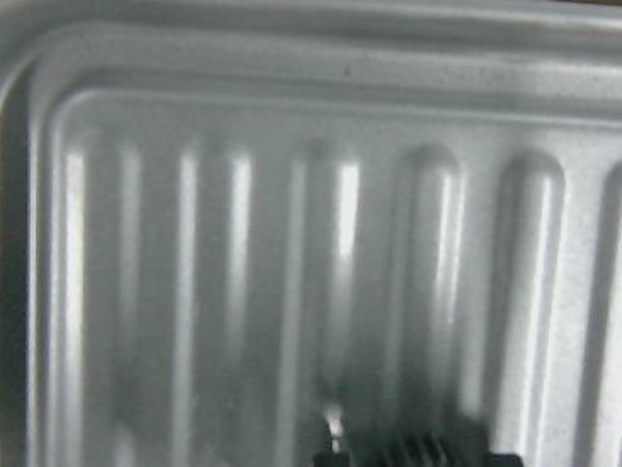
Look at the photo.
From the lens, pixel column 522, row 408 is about 15.7 cm away.
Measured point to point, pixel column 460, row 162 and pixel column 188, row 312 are 5.9 cm apart.
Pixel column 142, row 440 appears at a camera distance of 15.7 cm.
